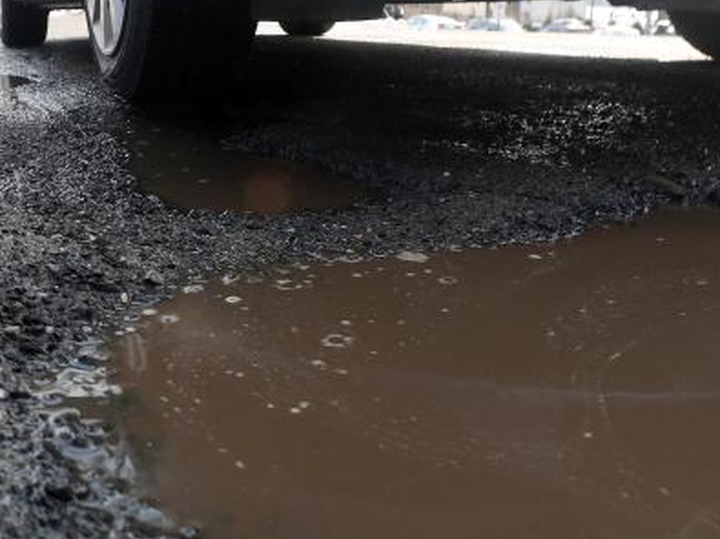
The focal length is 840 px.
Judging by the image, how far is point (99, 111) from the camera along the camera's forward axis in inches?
116

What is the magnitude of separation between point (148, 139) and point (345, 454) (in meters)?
1.75

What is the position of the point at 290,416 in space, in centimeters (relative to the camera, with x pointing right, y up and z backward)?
(-10, -21, -122)

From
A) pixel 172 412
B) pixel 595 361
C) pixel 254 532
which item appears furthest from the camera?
pixel 595 361

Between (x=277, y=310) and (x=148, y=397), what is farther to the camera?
(x=277, y=310)

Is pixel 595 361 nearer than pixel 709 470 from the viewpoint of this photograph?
No

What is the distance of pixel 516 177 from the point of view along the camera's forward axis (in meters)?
2.43

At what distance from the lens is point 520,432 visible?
1238mm

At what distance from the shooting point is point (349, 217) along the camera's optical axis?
2.07 meters

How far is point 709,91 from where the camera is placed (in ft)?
12.2

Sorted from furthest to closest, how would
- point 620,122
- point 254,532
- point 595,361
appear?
point 620,122 → point 595,361 → point 254,532

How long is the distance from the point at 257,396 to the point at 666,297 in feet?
2.86

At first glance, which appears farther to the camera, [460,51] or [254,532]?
[460,51]

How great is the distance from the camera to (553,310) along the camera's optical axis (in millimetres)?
1632

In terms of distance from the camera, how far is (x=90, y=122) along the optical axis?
2795 mm

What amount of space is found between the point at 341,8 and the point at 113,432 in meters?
1.81

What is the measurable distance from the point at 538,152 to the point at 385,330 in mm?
1372

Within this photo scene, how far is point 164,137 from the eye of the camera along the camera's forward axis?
2665 mm

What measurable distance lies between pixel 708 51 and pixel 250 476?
4.52 m

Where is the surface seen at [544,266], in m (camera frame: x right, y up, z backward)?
(0.37, 0.00, -1.85)

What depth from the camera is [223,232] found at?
1.92 meters

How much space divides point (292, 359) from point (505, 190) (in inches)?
43.8

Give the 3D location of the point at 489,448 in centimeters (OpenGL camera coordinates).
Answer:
(17, -24, -119)
